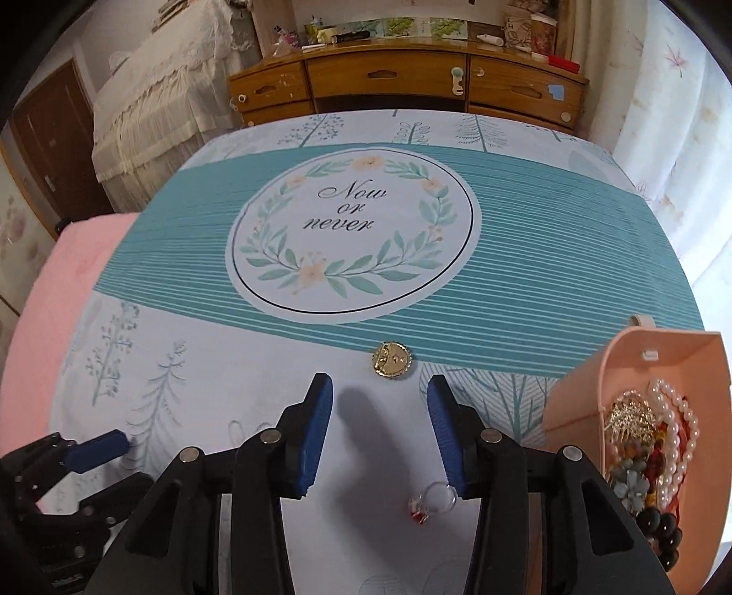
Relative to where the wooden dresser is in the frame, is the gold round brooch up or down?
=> Down
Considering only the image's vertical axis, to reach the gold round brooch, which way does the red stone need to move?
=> Up
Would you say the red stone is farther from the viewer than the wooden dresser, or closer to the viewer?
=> Closer
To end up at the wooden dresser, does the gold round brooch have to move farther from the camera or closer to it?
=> Farther
